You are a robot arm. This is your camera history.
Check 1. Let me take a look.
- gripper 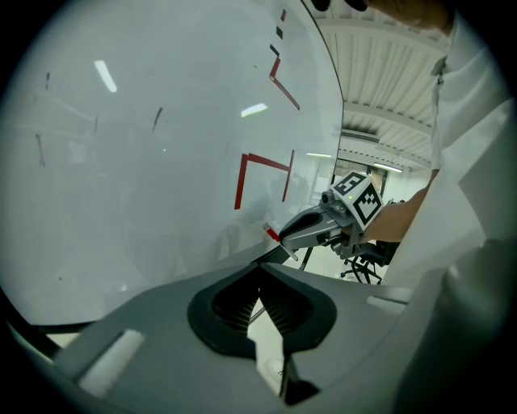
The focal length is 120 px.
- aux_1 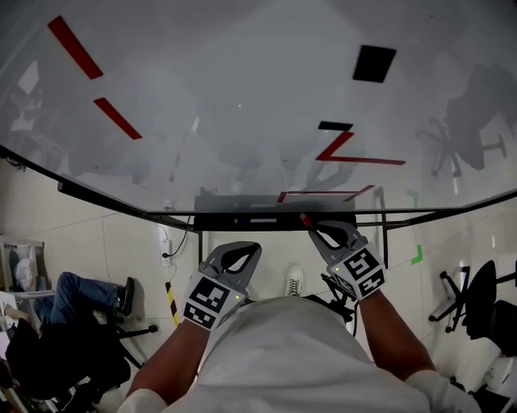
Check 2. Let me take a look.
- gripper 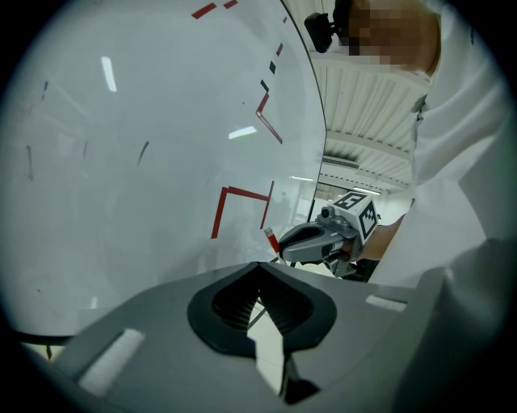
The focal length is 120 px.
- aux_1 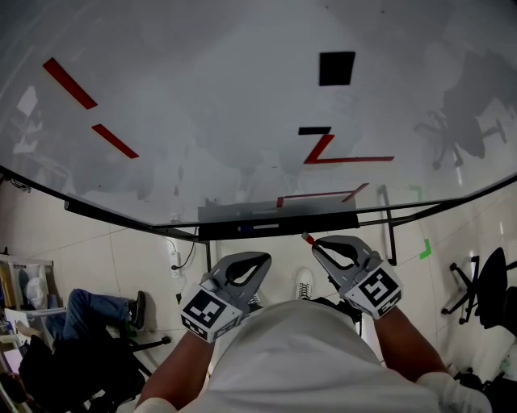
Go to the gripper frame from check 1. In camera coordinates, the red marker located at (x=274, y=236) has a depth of 8.4 in.
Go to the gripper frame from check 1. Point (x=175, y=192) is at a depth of 4.2 in.
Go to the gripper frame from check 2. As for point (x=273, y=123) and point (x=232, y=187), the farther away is point (x=273, y=123).
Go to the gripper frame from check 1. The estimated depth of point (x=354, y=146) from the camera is 121.0 in.
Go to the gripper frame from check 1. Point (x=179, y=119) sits 3.4 in from the camera.
